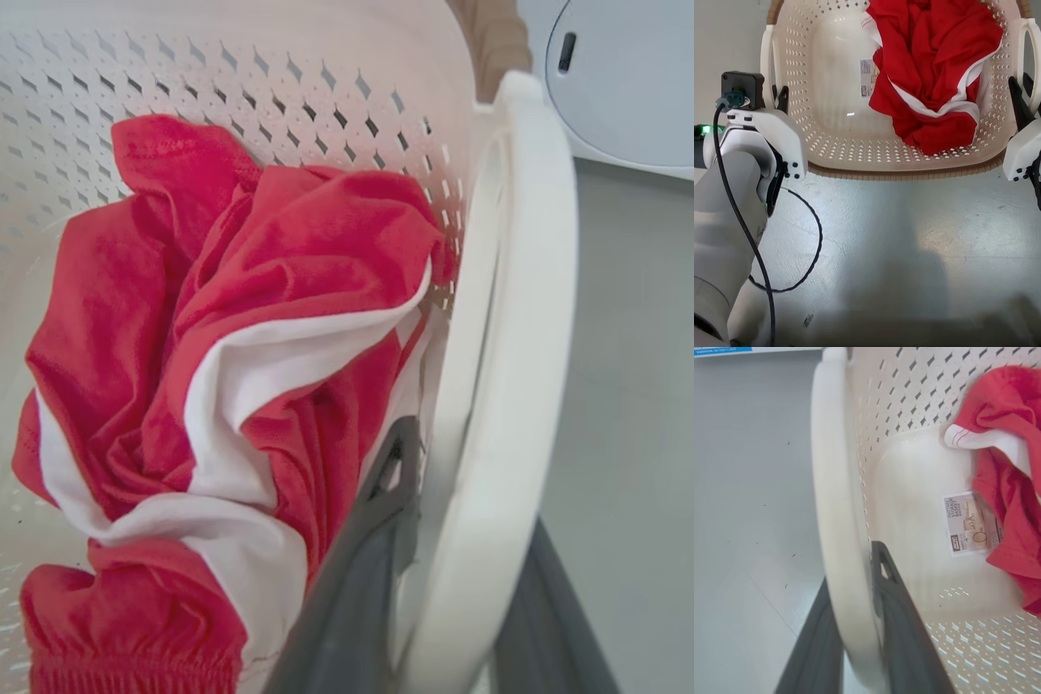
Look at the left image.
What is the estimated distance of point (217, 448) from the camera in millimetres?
129

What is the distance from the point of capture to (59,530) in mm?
246

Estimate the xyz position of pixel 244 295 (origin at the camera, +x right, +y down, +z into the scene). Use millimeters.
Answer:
(-27, -14, 135)

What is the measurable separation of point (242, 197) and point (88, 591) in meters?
0.136

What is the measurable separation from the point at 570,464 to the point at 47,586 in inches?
7.40

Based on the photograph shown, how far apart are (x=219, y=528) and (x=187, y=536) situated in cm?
1.0

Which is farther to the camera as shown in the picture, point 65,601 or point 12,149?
point 12,149

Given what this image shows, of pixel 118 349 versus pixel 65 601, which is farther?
pixel 118 349

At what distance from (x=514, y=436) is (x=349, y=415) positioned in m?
0.099

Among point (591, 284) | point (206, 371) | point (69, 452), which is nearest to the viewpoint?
point (206, 371)

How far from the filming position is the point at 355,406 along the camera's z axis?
0.480ft

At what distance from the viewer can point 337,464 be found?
5.77 inches

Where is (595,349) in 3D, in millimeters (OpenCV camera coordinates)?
(114, 1, 202)

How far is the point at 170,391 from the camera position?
0.141 metres

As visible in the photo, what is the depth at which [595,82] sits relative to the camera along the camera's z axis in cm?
19.0

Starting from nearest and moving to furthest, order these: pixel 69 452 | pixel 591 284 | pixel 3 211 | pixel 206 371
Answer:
pixel 206 371
pixel 69 452
pixel 591 284
pixel 3 211

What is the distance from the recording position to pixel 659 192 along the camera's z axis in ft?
0.696

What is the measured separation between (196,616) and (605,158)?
253mm

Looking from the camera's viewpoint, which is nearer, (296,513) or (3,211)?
(296,513)

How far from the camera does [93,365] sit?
17.7 centimetres

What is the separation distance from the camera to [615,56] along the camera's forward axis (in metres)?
0.176

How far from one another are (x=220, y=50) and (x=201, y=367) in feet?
0.366

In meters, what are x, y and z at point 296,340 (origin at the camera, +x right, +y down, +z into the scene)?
(-0.012, -0.001, 0.120)
